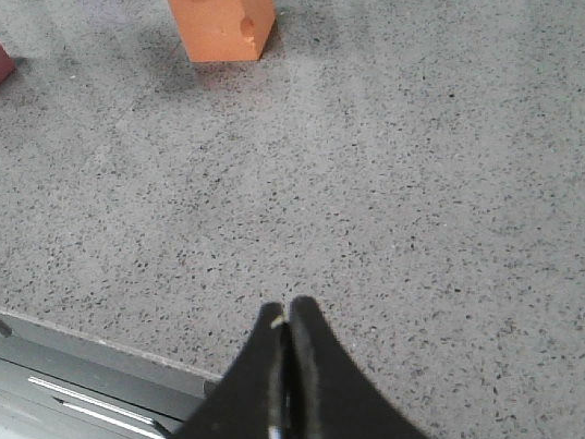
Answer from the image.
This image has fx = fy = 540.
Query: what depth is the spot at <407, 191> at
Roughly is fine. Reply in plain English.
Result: About 31 cm.
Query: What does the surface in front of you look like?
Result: It's a grey, speckled surface that looks like granite or similar stone.
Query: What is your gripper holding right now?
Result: My gripper doesn't appear to be holding anything.
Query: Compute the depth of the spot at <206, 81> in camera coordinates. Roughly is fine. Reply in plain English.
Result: 42 cm, roughly.
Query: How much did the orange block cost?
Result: I can't tell what the orange block cost from this photo.
